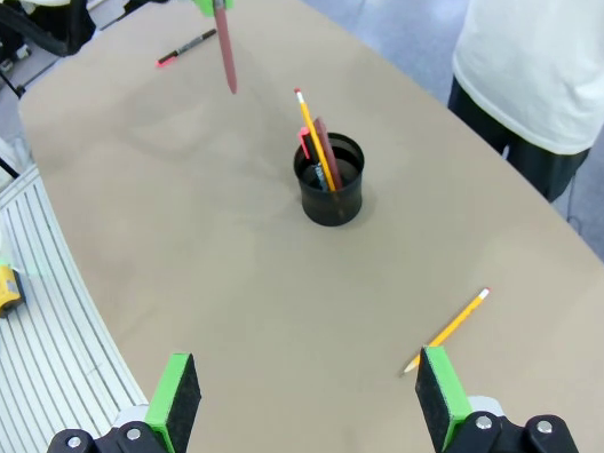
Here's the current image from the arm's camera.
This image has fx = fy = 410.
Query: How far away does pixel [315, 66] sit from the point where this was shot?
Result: 672 millimetres
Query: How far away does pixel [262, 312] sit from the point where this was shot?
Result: 514 millimetres
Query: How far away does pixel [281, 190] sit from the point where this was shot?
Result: 581 millimetres
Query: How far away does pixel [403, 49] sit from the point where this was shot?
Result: 1918 millimetres
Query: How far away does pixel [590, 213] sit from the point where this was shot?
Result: 1461 millimetres
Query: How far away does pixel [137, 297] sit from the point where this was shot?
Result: 539 millimetres
